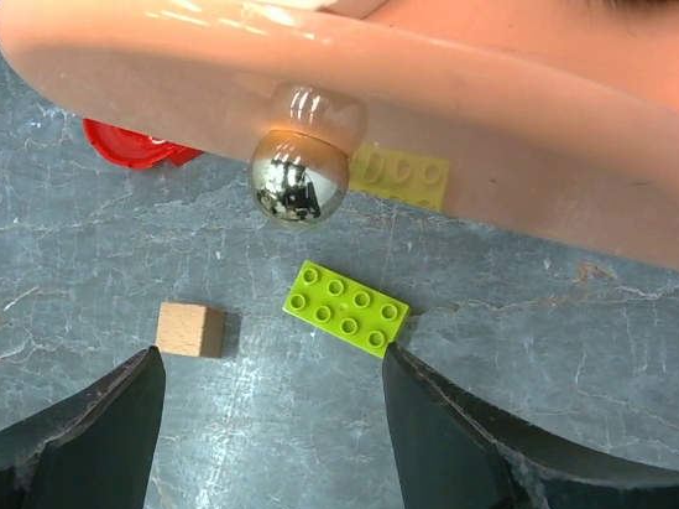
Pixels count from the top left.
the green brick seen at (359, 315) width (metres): 0.032
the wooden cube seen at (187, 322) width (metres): 0.037
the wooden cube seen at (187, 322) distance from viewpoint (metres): 0.309
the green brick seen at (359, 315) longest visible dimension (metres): 0.063
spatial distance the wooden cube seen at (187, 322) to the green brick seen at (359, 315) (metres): 0.098
